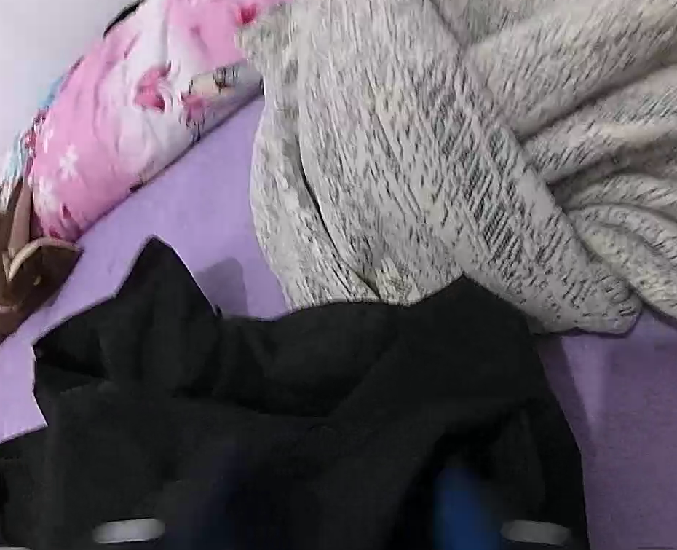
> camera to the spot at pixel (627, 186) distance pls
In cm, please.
13.9 centimeters
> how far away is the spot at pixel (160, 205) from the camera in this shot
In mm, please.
507 millimeters
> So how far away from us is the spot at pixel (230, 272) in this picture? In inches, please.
13.6 inches
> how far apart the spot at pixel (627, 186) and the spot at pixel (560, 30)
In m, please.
0.061 meters
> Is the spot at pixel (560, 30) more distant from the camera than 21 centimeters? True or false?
False
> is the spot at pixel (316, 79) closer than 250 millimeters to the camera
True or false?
True
